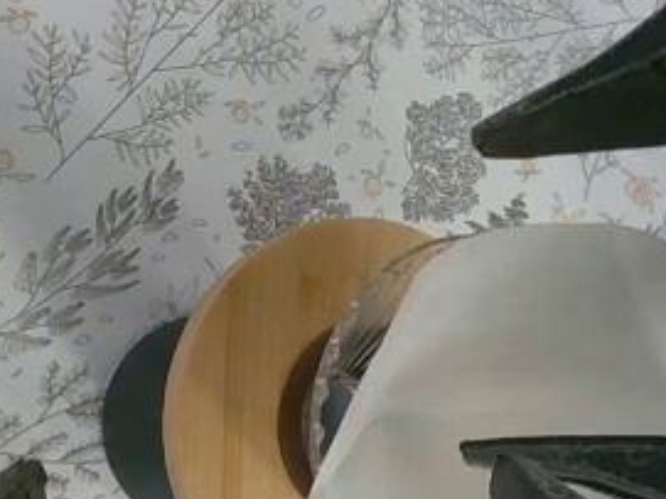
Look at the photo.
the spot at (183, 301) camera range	0.406 metres
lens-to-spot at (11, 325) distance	0.369 metres
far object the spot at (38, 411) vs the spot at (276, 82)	The spot at (276, 82)
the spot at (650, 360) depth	0.213 metres
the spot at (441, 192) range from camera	0.480 metres
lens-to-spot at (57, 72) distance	0.393 metres
